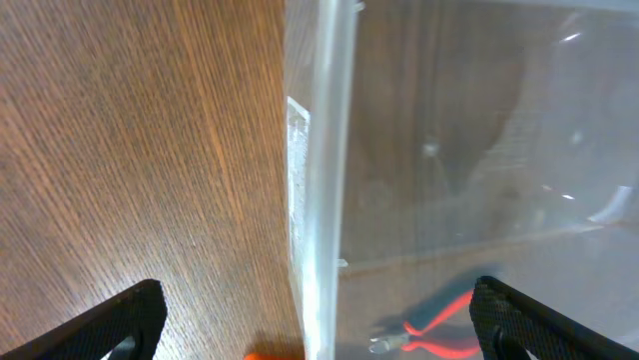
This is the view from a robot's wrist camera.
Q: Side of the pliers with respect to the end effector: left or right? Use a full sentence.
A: Aligning the TCP with the pliers requires a shift to the right.
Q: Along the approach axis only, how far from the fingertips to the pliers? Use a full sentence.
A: The approach-axis offset between the TCP and the pliers is 108 mm.
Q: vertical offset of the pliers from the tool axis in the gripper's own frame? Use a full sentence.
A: In the end effector frame, the vertical misalignment between the approach axis and the pliers is 166 mm down.
